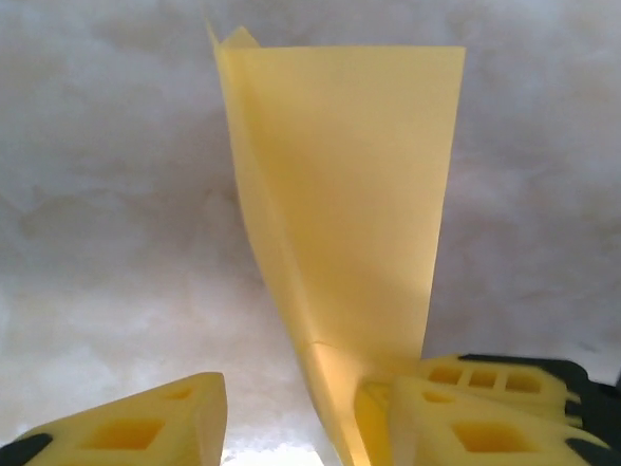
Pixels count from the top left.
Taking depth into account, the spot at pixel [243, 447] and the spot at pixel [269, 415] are 1.7 cm apart.
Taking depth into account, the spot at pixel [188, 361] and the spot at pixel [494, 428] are 12.7 cm apart.
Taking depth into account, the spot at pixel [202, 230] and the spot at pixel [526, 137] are 17.6 cm apart.
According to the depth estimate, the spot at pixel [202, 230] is 17.0 cm from the camera.
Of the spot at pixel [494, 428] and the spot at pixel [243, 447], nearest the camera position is the spot at pixel [494, 428].
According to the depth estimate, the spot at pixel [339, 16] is 19.3 cm from the camera.
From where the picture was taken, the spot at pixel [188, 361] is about 16.7 cm away.
